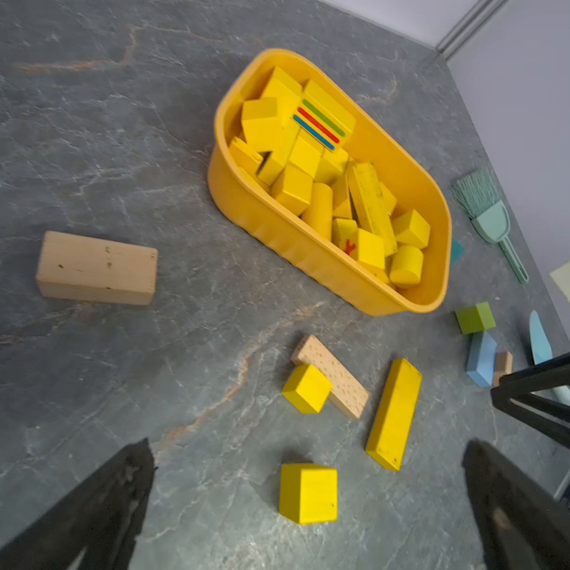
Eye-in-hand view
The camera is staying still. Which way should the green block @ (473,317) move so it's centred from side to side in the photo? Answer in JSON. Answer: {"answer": "left"}
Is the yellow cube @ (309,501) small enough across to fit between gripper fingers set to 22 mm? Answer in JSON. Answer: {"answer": false}
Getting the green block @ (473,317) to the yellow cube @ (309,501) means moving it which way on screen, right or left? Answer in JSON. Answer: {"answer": "left"}
